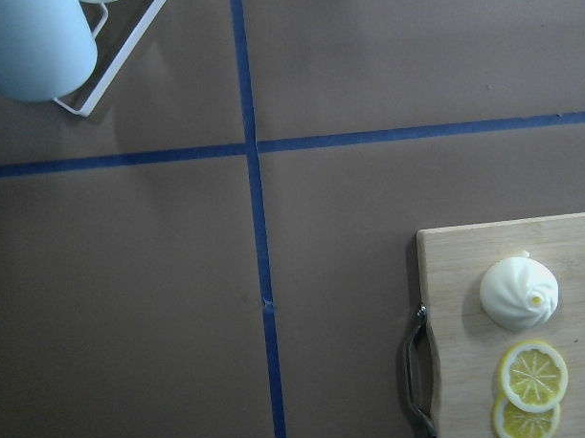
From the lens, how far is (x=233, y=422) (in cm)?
37.6

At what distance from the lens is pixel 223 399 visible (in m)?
0.375

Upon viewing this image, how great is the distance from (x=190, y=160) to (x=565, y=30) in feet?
1.119

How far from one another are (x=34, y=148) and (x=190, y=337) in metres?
0.200

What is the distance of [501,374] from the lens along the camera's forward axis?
36.4 centimetres

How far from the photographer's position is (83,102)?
1.186ft

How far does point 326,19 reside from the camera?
0.373 metres

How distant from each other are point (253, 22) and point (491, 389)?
366 millimetres

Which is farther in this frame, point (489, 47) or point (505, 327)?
point (489, 47)

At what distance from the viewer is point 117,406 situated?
1.214 ft

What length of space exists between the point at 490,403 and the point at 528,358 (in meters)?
0.049

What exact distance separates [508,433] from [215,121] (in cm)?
35.6

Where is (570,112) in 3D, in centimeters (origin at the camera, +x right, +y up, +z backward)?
(24.1, 9.3, -38.4)

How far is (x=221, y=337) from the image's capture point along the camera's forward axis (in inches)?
14.73

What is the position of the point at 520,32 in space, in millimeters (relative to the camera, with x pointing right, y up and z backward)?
(196, 160, -380)

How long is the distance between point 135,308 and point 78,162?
5.09 inches

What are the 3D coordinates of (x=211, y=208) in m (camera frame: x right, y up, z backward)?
(-0.068, 0.008, -0.372)

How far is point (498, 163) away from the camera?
382 millimetres

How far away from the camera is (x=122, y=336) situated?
370mm
